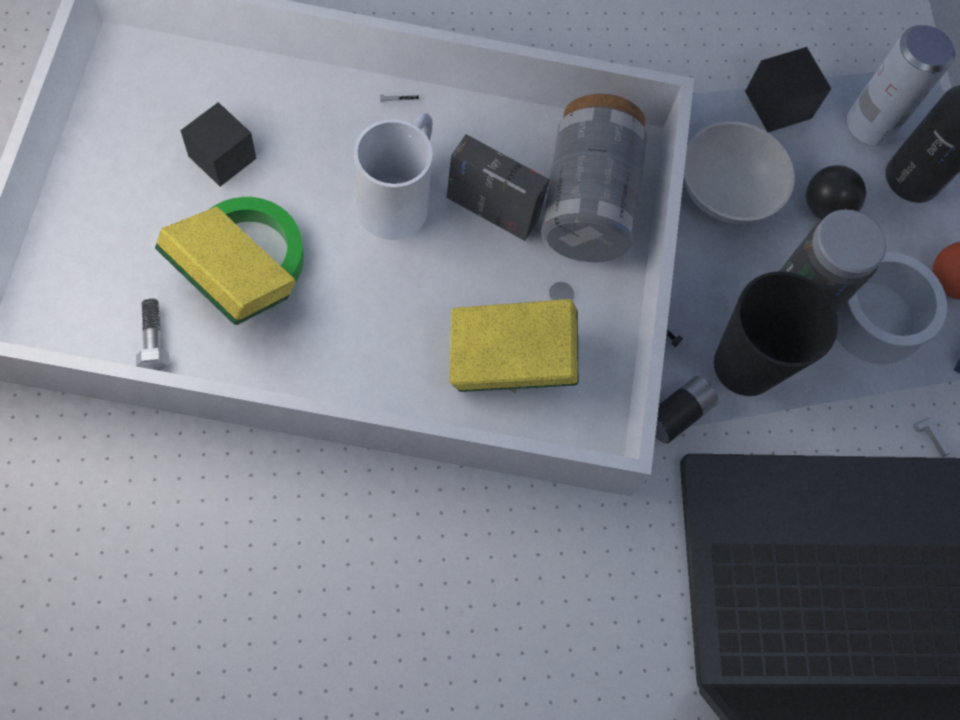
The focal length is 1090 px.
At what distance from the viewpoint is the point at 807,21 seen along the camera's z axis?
1.181m

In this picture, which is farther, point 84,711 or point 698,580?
point 698,580

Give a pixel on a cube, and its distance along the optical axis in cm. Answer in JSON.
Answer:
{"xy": [219, 144], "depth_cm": 100.9}

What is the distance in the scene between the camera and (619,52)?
1.145 meters

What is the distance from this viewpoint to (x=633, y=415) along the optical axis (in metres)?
0.972

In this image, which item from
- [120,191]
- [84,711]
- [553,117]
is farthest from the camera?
[553,117]

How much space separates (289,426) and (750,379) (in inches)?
16.02

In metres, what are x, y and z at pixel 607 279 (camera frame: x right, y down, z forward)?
(0.122, -0.077, 1.044)

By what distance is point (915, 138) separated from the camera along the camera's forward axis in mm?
1055

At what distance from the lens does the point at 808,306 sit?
3.135 ft

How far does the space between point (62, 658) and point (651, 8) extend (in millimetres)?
859

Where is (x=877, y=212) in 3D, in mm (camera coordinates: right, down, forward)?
(401, -149, 1101)

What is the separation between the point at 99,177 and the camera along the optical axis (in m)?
1.037

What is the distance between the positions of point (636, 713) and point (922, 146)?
0.595m

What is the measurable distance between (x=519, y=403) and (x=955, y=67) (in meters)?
1.451

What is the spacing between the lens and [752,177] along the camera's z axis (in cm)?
109.8

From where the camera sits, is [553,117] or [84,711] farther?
[553,117]

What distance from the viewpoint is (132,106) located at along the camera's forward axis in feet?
3.504

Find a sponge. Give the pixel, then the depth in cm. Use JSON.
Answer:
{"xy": [224, 265], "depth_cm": 94.0}
